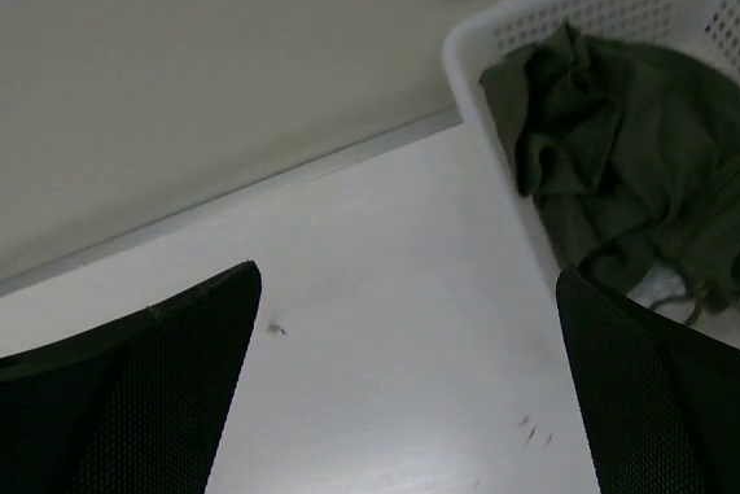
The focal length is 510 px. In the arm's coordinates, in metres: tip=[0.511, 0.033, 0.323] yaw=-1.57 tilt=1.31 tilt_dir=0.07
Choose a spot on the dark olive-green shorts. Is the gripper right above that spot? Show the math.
Dark olive-green shorts: pixel (648, 183)
Spot straight below the gripper: (511, 387)
Gap right in the image ≈ 0.114 m
Gap up in the image ≈ 0.126 m
Image right, in the arm's axes = (cos(yaw), sin(yaw)) = (cos(-1.57), sin(-1.57)) = (0.001, -1.000)
Image up, in the arm's axes = (-sin(yaw), cos(yaw)) = (1.000, 0.001)
Move = gap right * image right + gap up * image up = 0.114 * (0.001, -1.000) + 0.126 * (1.000, 0.001) = (0.126, -0.114) m
Target = tip + move = (0.511, 0.033) + (0.126, -0.114) = (0.637, -0.081) m
Length of the move = sqrt(0.126^2 + (-0.114)^2) = 0.170 m
Lined up (within 0.02 m)? 0.170 >= 0.02, so no
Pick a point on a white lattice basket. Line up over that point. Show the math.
White lattice basket: pixel (590, 1)
Spot straight below the gripper: (511, 387)
Gap right in the image ≈ 0.096 m
Gap up in the image ≈ 0.305 m
Image right, in the arm's axes = (cos(yaw), sin(yaw)) = (cos(-1.57), sin(-1.57)) = (0.001, -1.000)
Image up, in the arm's axes = (-sin(yaw), cos(yaw)) = (1.000, 0.001)
Move = gap right * image right + gap up * image up = 0.096 * (0.001, -1.000) + 0.305 * (1.000, 0.001) = (0.305, -0.096) m
Target = tip + move = (0.511, 0.033) + (0.305, -0.096) = (0.816, -0.063) m
Length of the move = sqrt(0.305^2 + (-0.096)^2) = 0.320 m
Lined up already (within 0.02 m)? 0.320 >= 0.02, so no
